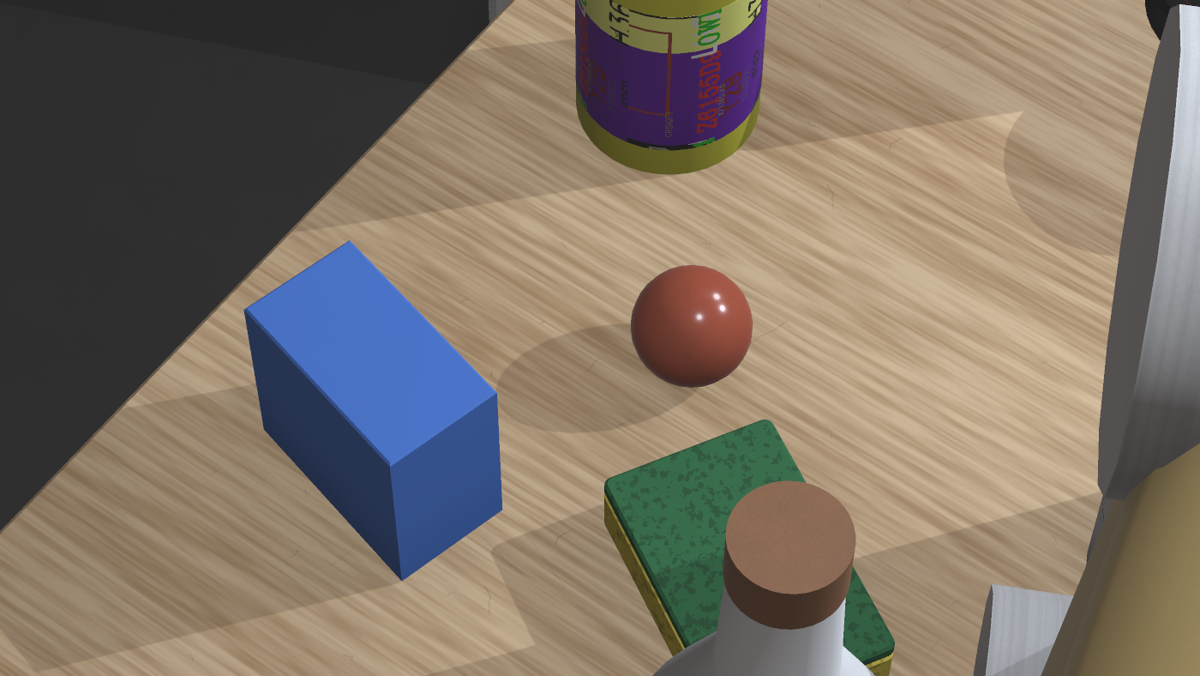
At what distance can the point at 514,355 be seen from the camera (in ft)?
3.59

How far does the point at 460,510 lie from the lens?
3.396 ft

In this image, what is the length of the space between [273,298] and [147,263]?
1.10m

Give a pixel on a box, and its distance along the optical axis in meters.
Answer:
(376, 408), 0.990 meters

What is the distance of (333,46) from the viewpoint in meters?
2.20

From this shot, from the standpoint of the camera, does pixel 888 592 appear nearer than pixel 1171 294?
No

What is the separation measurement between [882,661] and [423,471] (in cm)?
16.2

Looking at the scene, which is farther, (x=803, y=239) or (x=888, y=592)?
(x=803, y=239)

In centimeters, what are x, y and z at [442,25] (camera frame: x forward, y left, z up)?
(221.2, 11.3, 22.5)

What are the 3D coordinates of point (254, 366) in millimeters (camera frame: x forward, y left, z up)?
(1040, 117, -10)

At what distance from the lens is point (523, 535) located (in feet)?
3.45

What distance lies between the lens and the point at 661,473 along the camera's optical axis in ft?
3.39

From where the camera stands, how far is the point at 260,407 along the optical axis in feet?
3.48

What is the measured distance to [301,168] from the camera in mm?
2140

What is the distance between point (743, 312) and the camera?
41.85 inches

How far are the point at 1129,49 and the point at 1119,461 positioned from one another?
0.74 meters

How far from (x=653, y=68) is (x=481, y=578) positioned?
0.19 m

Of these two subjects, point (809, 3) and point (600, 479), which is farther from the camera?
point (809, 3)
